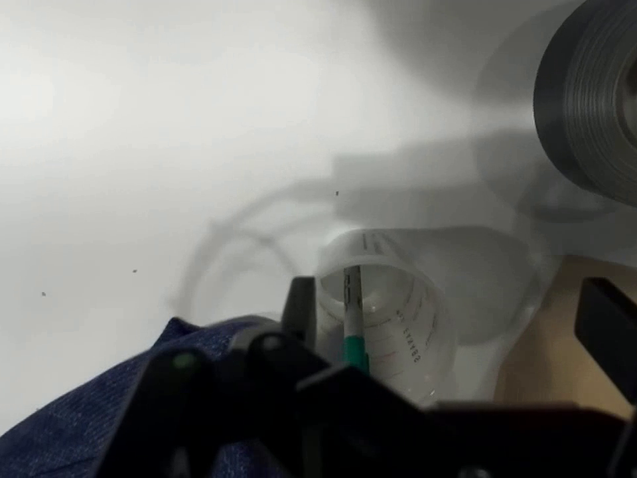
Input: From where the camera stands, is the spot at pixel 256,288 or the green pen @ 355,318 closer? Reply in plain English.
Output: Of the spot at pixel 256,288 and the green pen @ 355,318, nearest the camera position is the green pen @ 355,318.
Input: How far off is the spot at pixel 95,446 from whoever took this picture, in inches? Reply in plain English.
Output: Seen from the camera, the spot at pixel 95,446 lies at a depth of 14.1 inches.
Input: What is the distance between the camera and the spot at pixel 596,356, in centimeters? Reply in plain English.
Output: In this image, the depth of the spot at pixel 596,356 is roughly 14.2 centimeters.
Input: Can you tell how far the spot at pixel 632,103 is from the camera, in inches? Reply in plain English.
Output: Measured from the camera, the spot at pixel 632,103 is 12.4 inches away.
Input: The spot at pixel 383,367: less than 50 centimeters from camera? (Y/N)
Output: Y
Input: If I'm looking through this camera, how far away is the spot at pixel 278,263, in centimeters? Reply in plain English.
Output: From the lens, the spot at pixel 278,263 is about 35.9 centimeters away.
